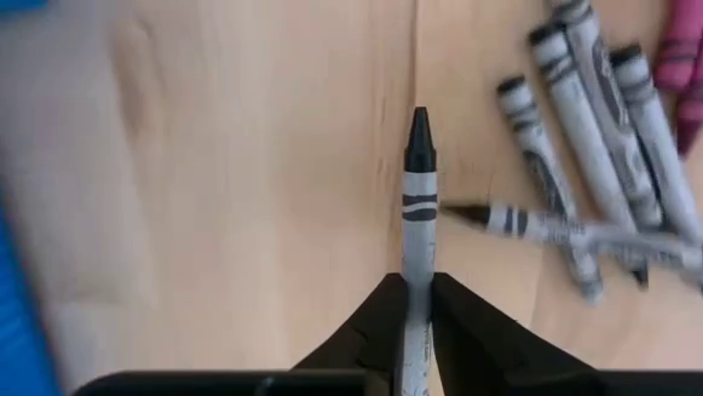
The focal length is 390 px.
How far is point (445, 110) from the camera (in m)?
0.118
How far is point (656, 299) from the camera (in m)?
0.137
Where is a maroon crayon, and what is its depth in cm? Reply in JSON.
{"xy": [699, 96], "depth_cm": 10.9}
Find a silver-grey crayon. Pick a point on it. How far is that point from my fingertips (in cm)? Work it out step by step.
Where the fingertips would meet: pixel (422, 287), depth ≈ 10.9 cm
Silver-grey crayon: pixel (552, 55), depth ≈ 10.6 cm
Forward = object depth - fingertip depth = 10.6 - 10.9 = -0.3 cm
Right of the fingertips ≈ 3.5 cm
Down from the fingertips ≈ -6.3 cm
Straight-line distance = √(forward² + right² + down²) = √((-0.3)² + 3.5² + (-6.3)²) = 7.2 cm
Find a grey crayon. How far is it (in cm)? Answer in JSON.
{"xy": [514, 92], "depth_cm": 11.0}
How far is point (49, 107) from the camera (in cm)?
12.4
